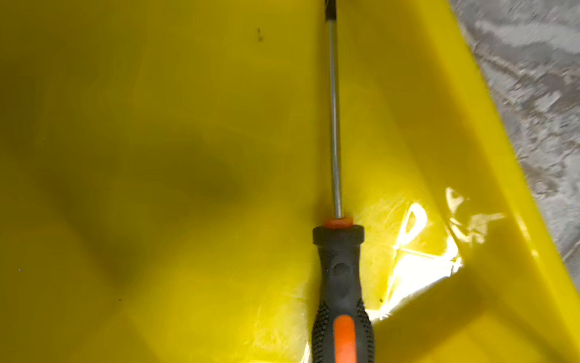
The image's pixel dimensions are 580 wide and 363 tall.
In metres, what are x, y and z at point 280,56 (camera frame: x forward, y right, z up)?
(0.169, -0.003, 0.056)

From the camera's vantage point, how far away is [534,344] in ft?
0.420

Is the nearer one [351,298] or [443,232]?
[351,298]

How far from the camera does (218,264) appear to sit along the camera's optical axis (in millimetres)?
176

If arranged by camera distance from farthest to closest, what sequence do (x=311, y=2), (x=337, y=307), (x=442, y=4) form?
(x=311, y=2)
(x=337, y=307)
(x=442, y=4)

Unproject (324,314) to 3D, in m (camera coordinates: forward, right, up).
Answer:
(0.148, 0.016, -0.056)

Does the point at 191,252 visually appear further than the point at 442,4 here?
Yes

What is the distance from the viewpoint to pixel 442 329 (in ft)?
0.553

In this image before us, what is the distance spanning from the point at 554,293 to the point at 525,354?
0.052m

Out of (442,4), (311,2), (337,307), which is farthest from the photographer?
(311,2)

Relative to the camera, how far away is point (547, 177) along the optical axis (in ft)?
0.556

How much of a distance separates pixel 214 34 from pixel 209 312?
127mm

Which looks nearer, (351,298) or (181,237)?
(351,298)

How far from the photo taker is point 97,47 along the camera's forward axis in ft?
0.560

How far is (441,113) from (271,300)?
0.397 ft

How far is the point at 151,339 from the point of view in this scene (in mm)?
179

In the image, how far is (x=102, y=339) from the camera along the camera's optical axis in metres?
0.156

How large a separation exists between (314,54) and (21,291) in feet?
0.481

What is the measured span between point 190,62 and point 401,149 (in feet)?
0.357

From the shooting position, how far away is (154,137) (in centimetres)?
17.3

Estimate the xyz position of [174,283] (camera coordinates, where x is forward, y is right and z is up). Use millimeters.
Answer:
(177, -55, -48)

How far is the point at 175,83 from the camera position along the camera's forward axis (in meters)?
0.171

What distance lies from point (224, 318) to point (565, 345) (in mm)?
153
